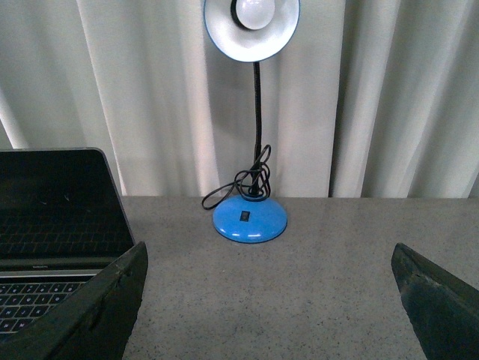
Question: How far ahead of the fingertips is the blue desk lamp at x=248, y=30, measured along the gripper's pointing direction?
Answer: 34.2 centimeters

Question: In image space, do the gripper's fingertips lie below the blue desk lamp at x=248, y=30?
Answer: yes

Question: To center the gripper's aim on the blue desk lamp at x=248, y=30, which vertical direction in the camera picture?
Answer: up

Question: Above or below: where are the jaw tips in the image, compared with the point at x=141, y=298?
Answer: above

